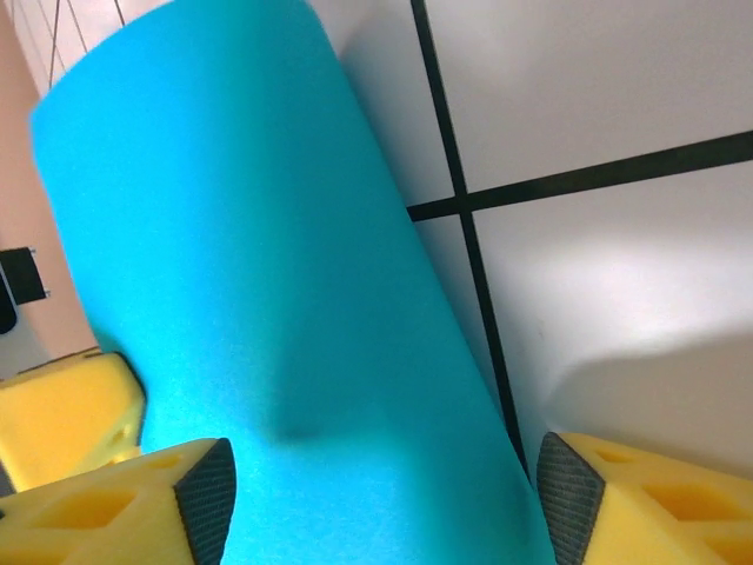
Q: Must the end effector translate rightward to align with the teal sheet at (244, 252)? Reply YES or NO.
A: NO
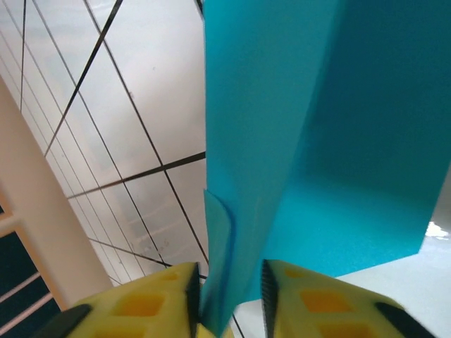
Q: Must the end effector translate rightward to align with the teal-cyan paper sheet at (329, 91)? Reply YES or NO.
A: YES
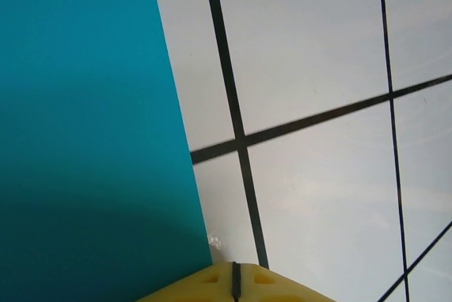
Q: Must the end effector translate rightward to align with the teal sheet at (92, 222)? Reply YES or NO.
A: NO
